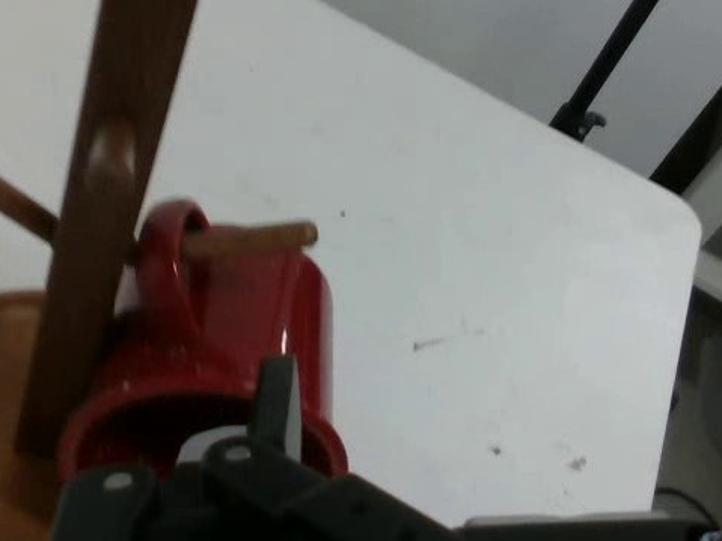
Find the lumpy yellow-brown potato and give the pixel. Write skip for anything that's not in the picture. skip
